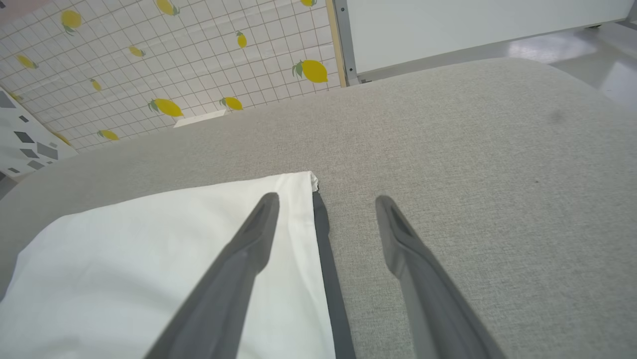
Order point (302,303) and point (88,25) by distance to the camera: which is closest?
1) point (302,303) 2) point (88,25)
1
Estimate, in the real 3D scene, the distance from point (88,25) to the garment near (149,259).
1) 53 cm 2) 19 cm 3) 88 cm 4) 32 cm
3
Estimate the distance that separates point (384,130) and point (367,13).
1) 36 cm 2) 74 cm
2
